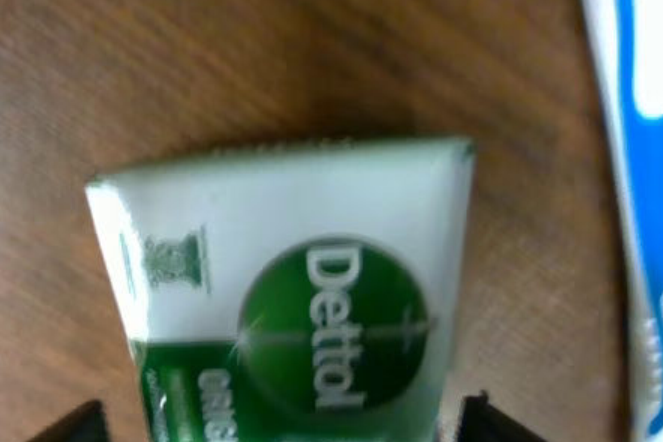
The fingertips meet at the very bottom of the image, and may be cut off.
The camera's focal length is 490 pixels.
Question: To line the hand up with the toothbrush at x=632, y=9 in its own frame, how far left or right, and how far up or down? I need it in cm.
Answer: 5.4 cm right / 7.3 cm up

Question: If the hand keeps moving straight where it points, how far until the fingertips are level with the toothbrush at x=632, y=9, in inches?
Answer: Approx. 0.5 in

